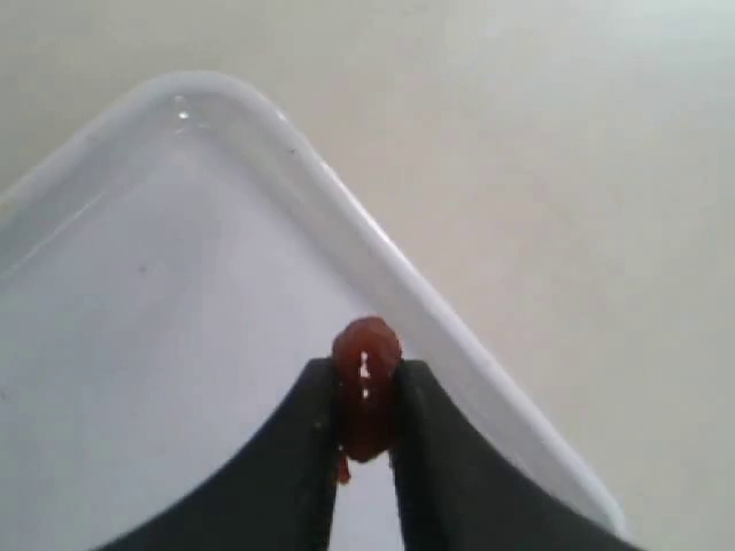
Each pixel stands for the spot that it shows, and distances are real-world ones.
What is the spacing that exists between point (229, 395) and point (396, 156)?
99mm

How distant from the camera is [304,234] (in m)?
0.19

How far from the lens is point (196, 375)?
18.4 cm

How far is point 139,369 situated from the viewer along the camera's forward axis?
179 mm

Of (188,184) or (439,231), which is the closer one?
(188,184)

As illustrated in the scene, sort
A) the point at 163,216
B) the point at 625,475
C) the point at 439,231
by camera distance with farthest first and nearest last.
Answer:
the point at 625,475, the point at 439,231, the point at 163,216

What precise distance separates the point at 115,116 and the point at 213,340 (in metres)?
0.07

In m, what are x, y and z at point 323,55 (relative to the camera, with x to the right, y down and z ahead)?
(-0.014, -0.065, 0.188)

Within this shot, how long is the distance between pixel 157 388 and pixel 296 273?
0.06m

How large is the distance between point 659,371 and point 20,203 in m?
0.24

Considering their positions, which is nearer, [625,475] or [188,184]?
[188,184]

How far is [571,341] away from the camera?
221mm

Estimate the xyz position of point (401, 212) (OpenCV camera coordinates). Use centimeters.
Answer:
(1.3, -1.3, 19.8)

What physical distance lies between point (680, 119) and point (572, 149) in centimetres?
5.0

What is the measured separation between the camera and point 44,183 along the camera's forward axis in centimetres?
16.8

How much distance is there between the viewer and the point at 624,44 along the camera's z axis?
0.22 metres

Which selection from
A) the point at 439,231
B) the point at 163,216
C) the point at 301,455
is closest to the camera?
the point at 301,455

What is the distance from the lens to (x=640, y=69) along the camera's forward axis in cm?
22.0

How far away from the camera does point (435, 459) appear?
0.260 feet

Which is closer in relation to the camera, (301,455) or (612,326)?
(301,455)

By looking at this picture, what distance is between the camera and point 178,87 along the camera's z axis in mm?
176

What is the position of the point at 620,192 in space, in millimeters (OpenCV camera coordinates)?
(100, -23, 223)

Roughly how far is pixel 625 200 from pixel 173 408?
7.18 inches
